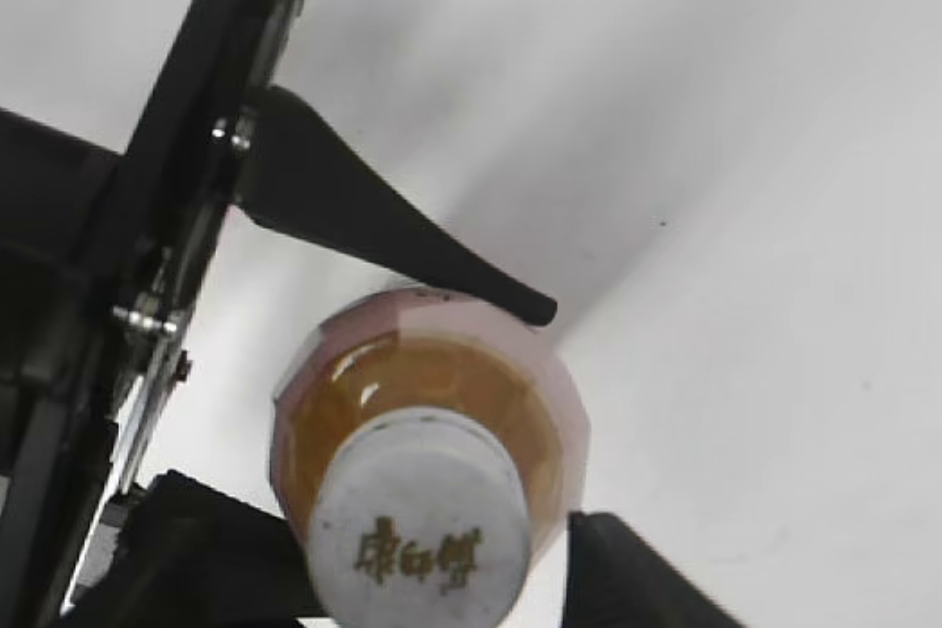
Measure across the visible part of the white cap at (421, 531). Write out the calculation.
Actual span ≈ 2.6 cm
Edges: (308, 531), (529, 531)
Span in the image = 529 - 308 = 221 px
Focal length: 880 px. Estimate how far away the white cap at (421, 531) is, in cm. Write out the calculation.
Distance = focal length · actual span / span in the image = 880 · 2.6 / 221 = 10.4 cm
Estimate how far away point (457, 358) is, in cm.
14.3
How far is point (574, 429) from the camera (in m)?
0.16
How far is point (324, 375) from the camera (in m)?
0.15
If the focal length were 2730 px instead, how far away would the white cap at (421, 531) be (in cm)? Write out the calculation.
Distance = focal length · actual span / span in the image = 2730 · 2.6 / 221 = 32.1 cm
